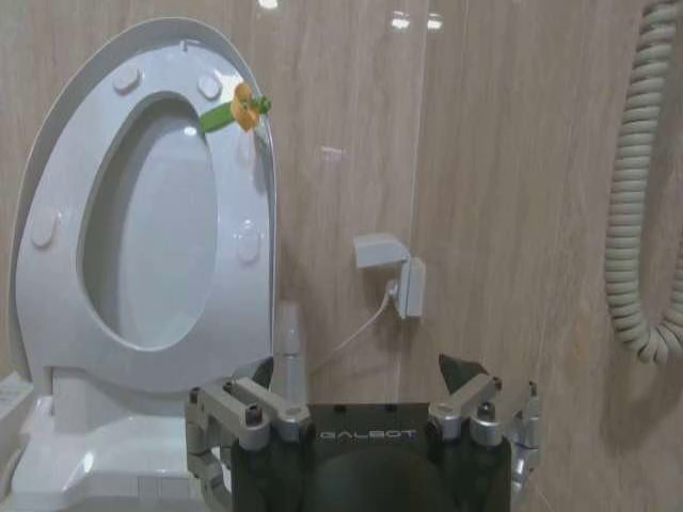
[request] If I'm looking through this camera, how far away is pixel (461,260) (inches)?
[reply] It's roughly 22.1 in from the lens.
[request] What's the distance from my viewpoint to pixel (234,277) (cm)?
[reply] It's about 48.4 cm away.
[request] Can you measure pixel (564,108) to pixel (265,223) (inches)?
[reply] Looks like 14.6 in.
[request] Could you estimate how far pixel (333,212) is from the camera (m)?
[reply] 0.826 m, roughly.
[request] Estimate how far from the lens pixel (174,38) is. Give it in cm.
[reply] About 59.4 cm.
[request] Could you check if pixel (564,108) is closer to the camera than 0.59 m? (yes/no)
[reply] yes
